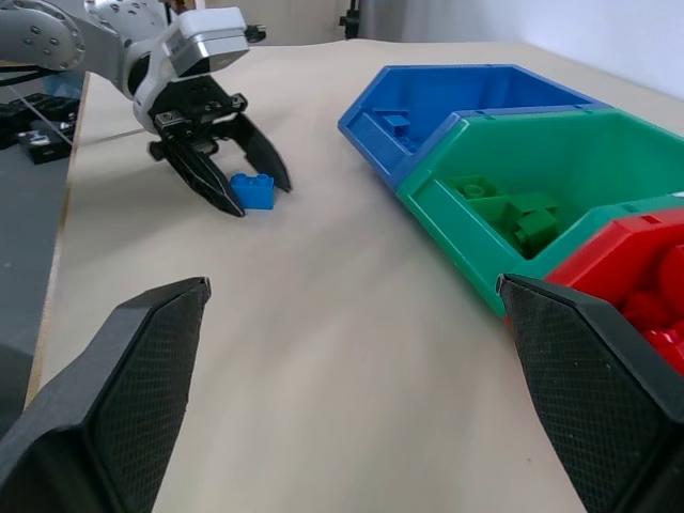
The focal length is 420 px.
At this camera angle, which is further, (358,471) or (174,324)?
(358,471)

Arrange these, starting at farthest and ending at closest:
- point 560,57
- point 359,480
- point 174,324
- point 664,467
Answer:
point 560,57 → point 359,480 → point 174,324 → point 664,467

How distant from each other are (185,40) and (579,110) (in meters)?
0.271

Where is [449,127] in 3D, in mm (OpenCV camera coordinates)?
(74, -82, 273)

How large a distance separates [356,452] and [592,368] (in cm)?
13.1

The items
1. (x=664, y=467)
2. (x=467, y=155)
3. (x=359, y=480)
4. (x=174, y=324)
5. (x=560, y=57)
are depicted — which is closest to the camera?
(x=664, y=467)

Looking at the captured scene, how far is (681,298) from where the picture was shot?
0.603ft

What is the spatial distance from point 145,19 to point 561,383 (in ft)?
1.205

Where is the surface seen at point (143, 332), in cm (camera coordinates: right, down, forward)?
(-3.1, 1.3, 6.9)

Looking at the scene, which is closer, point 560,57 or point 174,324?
point 174,324

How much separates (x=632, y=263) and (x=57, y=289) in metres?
0.301

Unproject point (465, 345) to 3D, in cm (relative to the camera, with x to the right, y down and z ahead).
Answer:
(6.9, 4.8, 22.4)

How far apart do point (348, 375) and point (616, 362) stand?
0.154 m

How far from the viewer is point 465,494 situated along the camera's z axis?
166 mm

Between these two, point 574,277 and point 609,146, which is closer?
point 574,277

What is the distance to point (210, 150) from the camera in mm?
330

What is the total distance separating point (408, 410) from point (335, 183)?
0.679 feet

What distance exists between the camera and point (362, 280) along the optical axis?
0.857 ft

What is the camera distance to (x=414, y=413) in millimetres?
193

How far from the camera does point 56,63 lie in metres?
0.299

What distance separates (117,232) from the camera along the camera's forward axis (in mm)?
284

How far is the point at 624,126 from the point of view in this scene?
301 millimetres

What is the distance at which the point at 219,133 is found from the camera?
0.341m
